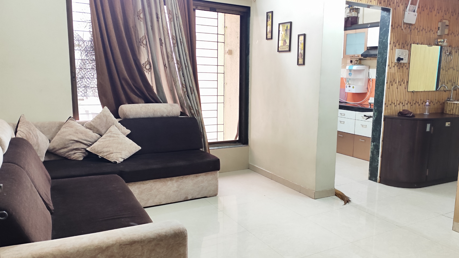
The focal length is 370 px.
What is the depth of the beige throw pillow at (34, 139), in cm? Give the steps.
Edges: (22, 114), (42, 160)
True size ≈ 44.1 cm
Apparent size = √((42 − 22)² + (160 − 114)²) = 50 px
Distance from the camera = focal length × true size / apparent size = 370 × 44.1 / 50 = 326.3 cm
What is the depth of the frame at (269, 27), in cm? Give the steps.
Edges: (269, 11), (269, 39)
True size ≈ 34.5 cm
Apparent size = 39 − 11 = 28 px
Distance from the camera = focal length × true size / apparent size = 370 × 34.5 / 28 = 455.9 cm
